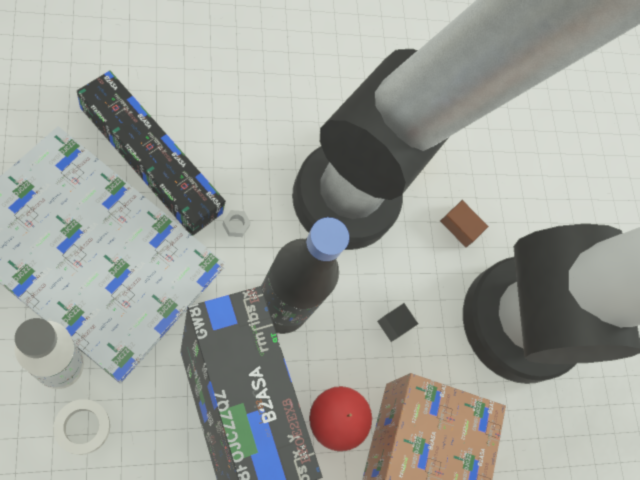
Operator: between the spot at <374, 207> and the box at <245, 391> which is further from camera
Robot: the spot at <374, 207>
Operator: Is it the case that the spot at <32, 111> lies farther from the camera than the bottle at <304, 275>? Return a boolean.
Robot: true
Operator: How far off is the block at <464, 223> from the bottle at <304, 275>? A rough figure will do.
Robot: 288 millimetres
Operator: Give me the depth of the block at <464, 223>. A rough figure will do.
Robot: 808 millimetres
